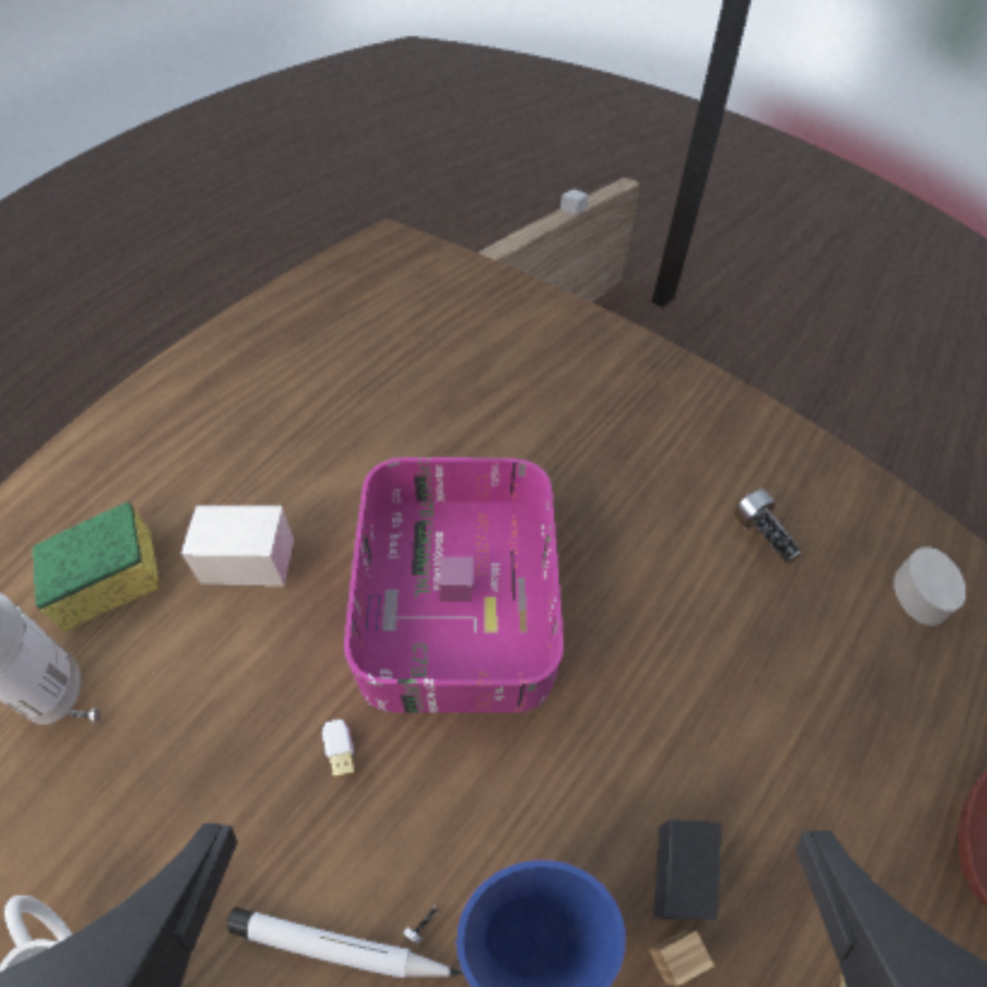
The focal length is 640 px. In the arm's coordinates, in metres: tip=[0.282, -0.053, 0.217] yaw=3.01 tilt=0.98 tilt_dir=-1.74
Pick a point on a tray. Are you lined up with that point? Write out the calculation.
Tray: at (456, 634)
Going straight down, the gripper lands at: (490, 897)
Gap right in the picture ≈ -0.025 m
Gap up in the picture ≈ 0.163 m
Picture right, in the arm's axes = (cos(yaw), sin(yaw)) = (cos(3.01), sin(3.01)) = (-0.991, 0.131)
Picture up, in the arm's axes = (-sin(yaw), cos(yaw)) = (-0.131, -0.991)
Move = gap right × picture right + gap up × picture up = -0.025 × (-0.991, 0.131) + 0.163 × (-0.131, -0.991) = (0.003, -0.165) m
New position = tip + move = (0.282, -0.053) + (0.003, -0.165) = (0.285, -0.218) m
Distance to move = √(0.003² + (-0.165)²) = 0.165 m
Lined up (within 0.02 m)? 0.165 ≥ 0.02, so no
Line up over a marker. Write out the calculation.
Marker: at (331, 947)
Going straight down, the gripper lands at: (490, 897)
Gap right in the picture ≈ -0.083 m
Gap up in the picture ≈ -0.031 m
Picture right, in the arm's axes = (cos(yaw), sin(yaw)) = (cos(3.01), sin(3.01)) = (-0.991, 0.131)
Picture up, in the arm's axes = (-sin(yaw), cos(yaw)) = (-0.131, -0.991)
Move = gap right × picture right + gap up × picture up = -0.083 × (-0.991, 0.131) + (-0.031) × (-0.131, -0.991) = (0.086, 0.020) m
New position = tip + move = (0.282, -0.053) + (0.086, 0.020) = (0.368, -0.033) m
Distance to move = √(0.086² + 0.020²) = 0.088 m
Lined up before the move (within 0.02 m)? 0.088 ≥ 0.02, so no
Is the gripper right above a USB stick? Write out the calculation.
USB stick: at (338, 747)
Going straight down, the gripper lands at: (490, 897)
Gap right in the picture ≈ -0.089 m
Gap up in the picture ≈ 0.083 m
Picture right, in the arm's axes = (cos(yaw), sin(yaw)) = (cos(3.01), sin(3.01)) = (-0.991, 0.131)
Picture up, in the arm's axes = (-sin(yaw), cos(yaw)) = (-0.131, -0.991)
Move = gap right × picture right + gap up × picture up = -0.089 × (-0.991, 0.131) + 0.083 × (-0.131, -0.991) = (0.077, -0.094) m
New position = tip + move = (0.282, -0.053) + (0.077, -0.094) = (0.359, -0.147) m
Distance to move = √(0.077² + (-0.094)²) = 0.122 m
Lined up (within 0.02 m)? 0.122 ≥ 0.02, so no
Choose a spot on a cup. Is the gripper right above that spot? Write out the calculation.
Cup: at (540, 940)
Going straight down, the gripper lands at: (490, 897)
Gap right in the picture ≈ 0.029 m
Gap up in the picture ≈ -0.021 m
Picture right, in the arm's axes = (cos(yaw), sin(yaw)) = (cos(3.01), sin(3.01)) = (-0.991, 0.131)
Picture up, in the arm's axes = (-sin(yaw), cos(yaw)) = (-0.131, -0.991)
Move = gap right × picture right + gap up × picture up = 0.029 × (-0.991, 0.131) + (-0.021) × (-0.131, -0.991) = (-0.026, 0.025) m
New position = tip + move = (0.282, -0.053) + (-0.026, 0.025) = (0.256, -0.028) m
Distance to move = √((-0.026)² + 0.025²) = 0.036 m
Lined up (within 0.02 m)? 0.036 ≥ 0.02, so no
